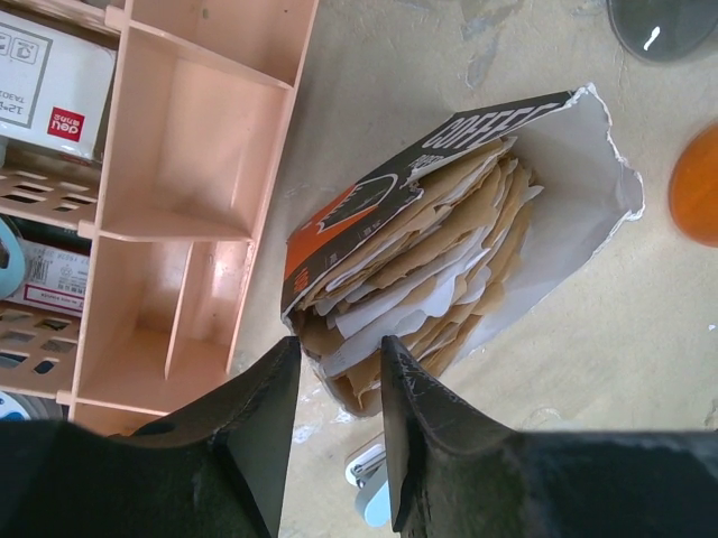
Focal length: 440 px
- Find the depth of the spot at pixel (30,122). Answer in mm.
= 192
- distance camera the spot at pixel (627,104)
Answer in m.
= 0.280
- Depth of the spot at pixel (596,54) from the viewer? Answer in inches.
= 10.5
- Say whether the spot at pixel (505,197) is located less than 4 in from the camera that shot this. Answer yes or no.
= No.
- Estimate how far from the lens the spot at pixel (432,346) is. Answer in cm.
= 16.3
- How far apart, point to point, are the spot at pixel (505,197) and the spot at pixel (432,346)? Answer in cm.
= 6.7
